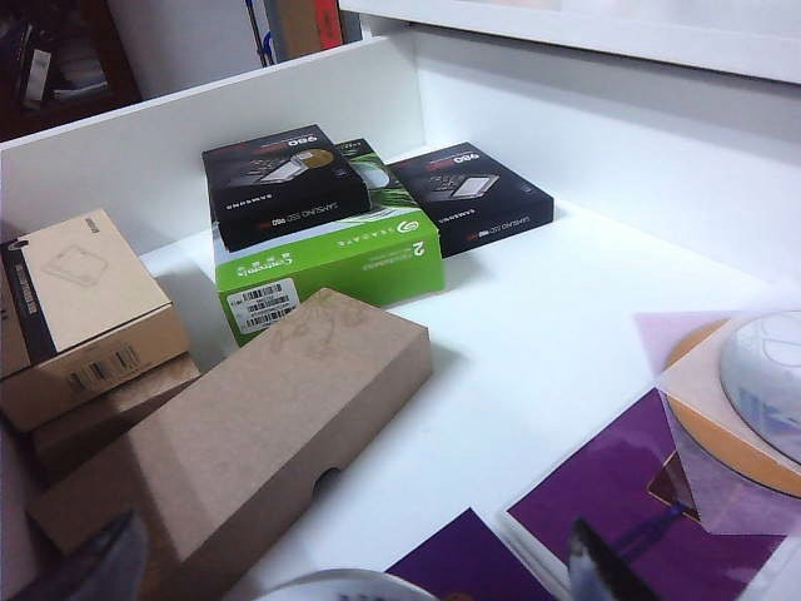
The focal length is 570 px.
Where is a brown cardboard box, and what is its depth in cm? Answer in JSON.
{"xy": [239, 451], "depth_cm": 25.5}
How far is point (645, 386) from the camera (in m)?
0.299
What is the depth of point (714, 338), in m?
0.319
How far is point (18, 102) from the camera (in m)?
1.695
